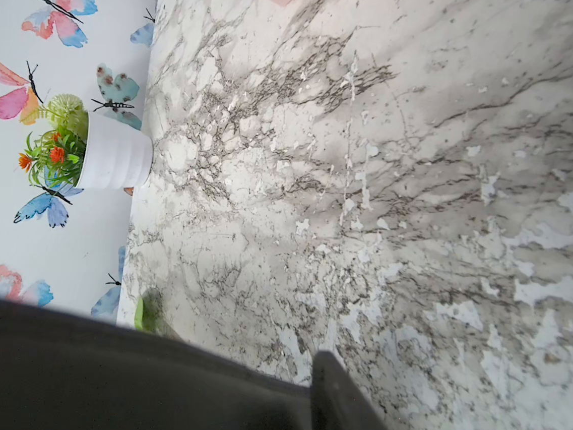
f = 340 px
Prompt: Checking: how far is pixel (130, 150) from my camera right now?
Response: Somewhere near 53.3 centimeters.

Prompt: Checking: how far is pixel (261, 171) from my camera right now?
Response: Somewhere near 33.8 centimeters.

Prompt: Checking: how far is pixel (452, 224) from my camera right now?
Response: Somewhere near 21.1 centimeters.

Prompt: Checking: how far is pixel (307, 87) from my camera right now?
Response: Somewhere near 30.0 centimeters.

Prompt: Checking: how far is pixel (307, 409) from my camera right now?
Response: Somewhere near 8.2 centimeters.

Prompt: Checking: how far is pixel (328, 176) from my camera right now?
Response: Somewhere near 27.6 centimeters.

